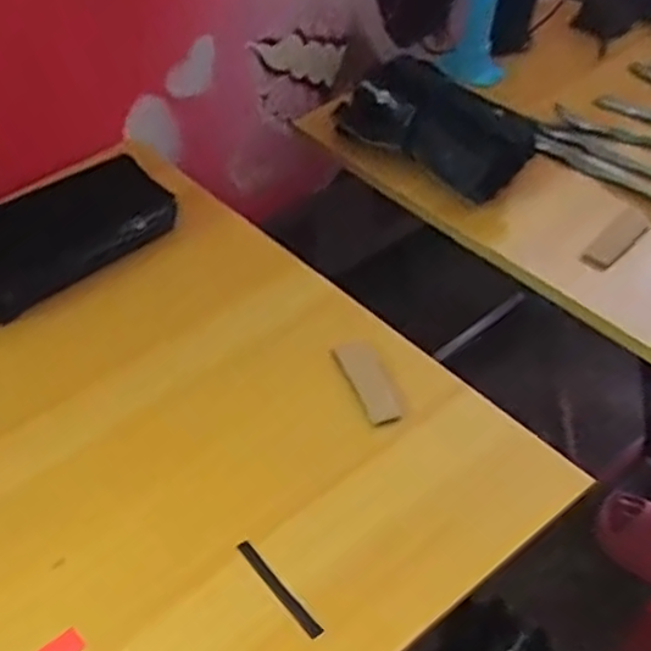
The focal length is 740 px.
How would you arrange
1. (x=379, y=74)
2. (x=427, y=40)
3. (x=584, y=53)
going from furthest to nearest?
(x=427, y=40) → (x=584, y=53) → (x=379, y=74)

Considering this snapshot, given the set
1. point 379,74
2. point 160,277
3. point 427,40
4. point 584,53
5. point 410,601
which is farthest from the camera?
point 427,40

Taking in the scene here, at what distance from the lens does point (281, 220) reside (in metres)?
1.235

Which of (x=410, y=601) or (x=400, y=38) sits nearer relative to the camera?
(x=410, y=601)

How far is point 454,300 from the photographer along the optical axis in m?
1.215

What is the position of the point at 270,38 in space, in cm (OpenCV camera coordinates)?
(-6.9, -30.7, 91.2)

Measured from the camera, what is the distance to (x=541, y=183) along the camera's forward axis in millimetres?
926

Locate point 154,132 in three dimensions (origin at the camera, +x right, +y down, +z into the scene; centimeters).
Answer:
(-19.2, -20.1, 85.6)

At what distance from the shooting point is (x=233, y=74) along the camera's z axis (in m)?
0.937

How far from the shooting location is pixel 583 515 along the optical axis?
1.124 meters

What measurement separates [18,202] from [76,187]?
0.054m

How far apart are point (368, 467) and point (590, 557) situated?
26.61 inches

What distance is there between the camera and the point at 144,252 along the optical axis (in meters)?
0.708

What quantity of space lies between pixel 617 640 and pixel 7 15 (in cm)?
114.3

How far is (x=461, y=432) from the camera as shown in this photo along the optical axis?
57.3 centimetres

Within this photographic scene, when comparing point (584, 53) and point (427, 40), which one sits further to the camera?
point (427, 40)

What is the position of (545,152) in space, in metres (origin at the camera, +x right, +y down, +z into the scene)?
(0.238, -0.177, 0.907)

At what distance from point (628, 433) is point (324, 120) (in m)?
0.758

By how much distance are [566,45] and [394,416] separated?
624mm

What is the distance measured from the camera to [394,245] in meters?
1.181

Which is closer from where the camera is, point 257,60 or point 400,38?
point 257,60

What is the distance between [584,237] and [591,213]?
47 mm

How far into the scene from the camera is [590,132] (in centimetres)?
93.5
